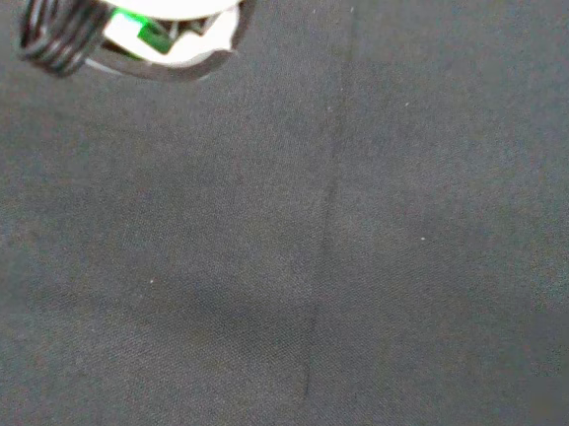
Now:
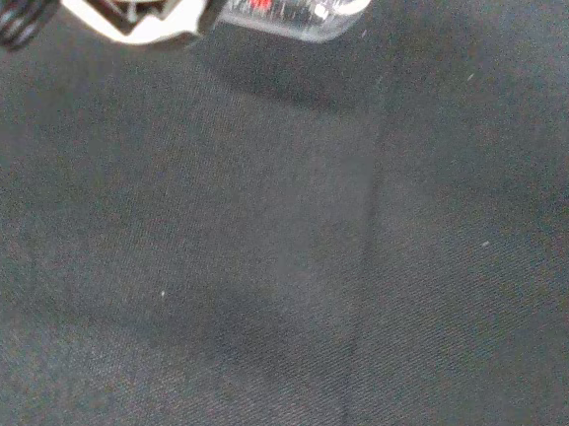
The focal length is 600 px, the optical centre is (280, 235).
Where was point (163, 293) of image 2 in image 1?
[152, 281]
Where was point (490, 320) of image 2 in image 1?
[428, 302]
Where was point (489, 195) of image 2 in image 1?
[425, 200]
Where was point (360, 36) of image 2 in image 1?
[314, 72]
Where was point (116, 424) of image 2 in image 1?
[114, 389]
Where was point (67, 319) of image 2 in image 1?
[71, 303]
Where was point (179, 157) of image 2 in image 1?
[164, 170]
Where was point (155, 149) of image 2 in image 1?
[143, 163]
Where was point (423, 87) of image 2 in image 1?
[368, 113]
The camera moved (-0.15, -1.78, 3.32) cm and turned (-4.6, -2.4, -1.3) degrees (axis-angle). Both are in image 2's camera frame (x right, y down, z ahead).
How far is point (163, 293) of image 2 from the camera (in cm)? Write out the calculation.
Same point in image 1: (152, 281)
Lens distortion: small
With the camera's turn undone = (152, 281) rotated by (4.6, 2.4, 1.3) degrees = (178, 230)
Parallax in y = 230 - 293 = -63 px
Pixels from centre = 230 - 235 = -5 px
Depth = (focal length * move down - pixels from centre * move ahead) / parallax = (600 * (-1.78) - (-5) * 3.32) / (-63) = (-1068 - (-16.6)) / (-63) = -1051.4 / (-63) = 16.7 cm
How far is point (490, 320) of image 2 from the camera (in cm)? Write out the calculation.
Same point in image 1: (428, 302)
Lens distortion: small
With the camera's turn undone = (428, 302) rotated by (4.6, 2.4, 1.3) degrees = (453, 258)
Parallax in y = 258 - 320 = -62 px
Pixels from centre = 258 - 235 = 23 px
Depth = (focal length * move down - pixels from centre * move ahead) / parallax = (600 * (-1.78) - 23 * 3.32) / (-62) = (-1068 - 76.36) / (-62) = -1144.36 / (-62) = 18.5 cm
